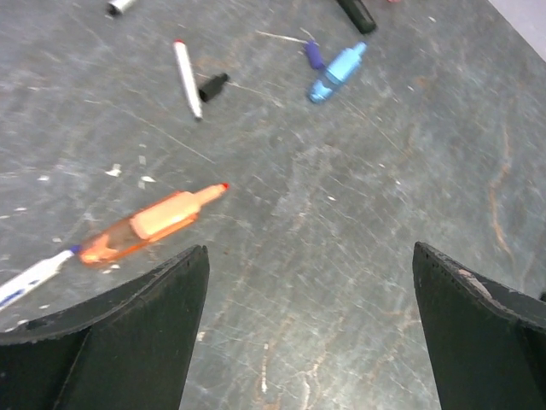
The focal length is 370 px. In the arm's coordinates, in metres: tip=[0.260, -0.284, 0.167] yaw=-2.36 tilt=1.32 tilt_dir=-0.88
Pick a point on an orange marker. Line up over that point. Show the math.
Orange marker: at (169, 215)
Going straight down, the gripper lands at: (243, 310)
Error right in the picture ≈ -0.063 m
Error up in the picture ≈ 0.064 m
Picture right, in the arm's axes = (cos(yaw), sin(yaw)) = (cos(-2.36), sin(-2.36)) = (-0.710, -0.704)
Picture up, in the arm's axes = (-sin(yaw), cos(yaw)) = (0.704, -0.710)
Move = error right × picture right + error up × picture up = -0.063 × (-0.710, -0.704) + 0.064 × (0.704, -0.710) = (0.090, -0.001) m
Goal = tip + move = (0.260, -0.284) + (0.090, -0.001) = (0.350, -0.285) m
Length of the move = √(0.090² + (-0.001)²) = 0.090 m
Lined up before moving (within 0.02 m)? 0.090 ≥ 0.02, so no
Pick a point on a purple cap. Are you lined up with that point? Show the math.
Purple cap: at (310, 47)
Going straight down, the gripper lands at: (243, 310)
Error right in the picture ≈ 0.050 m
Error up in the picture ≈ 0.276 m
Picture right, in the arm's axes = (cos(yaw), sin(yaw)) = (cos(-2.36), sin(-2.36)) = (-0.710, -0.704)
Picture up, in the arm's axes = (-sin(yaw), cos(yaw)) = (0.704, -0.710)
Move = error right × picture right + error up × picture up = 0.050 × (-0.710, -0.704) + 0.276 × (0.704, -0.710) = (0.159, -0.231) m
Goal = tip + move = (0.260, -0.284) + (0.159, -0.231) = (0.419, -0.515) m
Length of the move = √(0.159² + (-0.231)²) = 0.280 m
Lined up (within 0.02 m)? 0.280 ≥ 0.02, so no
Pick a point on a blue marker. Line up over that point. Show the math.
Blue marker: at (345, 64)
Going straight down, the gripper lands at: (243, 310)
Error right in the picture ≈ 0.088 m
Error up in the picture ≈ 0.259 m
Picture right, in the arm's axes = (cos(yaw), sin(yaw)) = (cos(-2.36), sin(-2.36)) = (-0.710, -0.704)
Picture up, in the arm's axes = (-sin(yaw), cos(yaw)) = (0.704, -0.710)
Move = error right × picture right + error up × picture up = 0.088 × (-0.710, -0.704) + 0.259 × (0.704, -0.710) = (0.120, -0.246) m
Goal = tip + move = (0.260, -0.284) + (0.120, -0.246) = (0.380, -0.530) m
Length of the move = √(0.120² + (-0.246)²) = 0.274 m
Lined up before moving (within 0.02 m)? 0.274 ≥ 0.02, so no
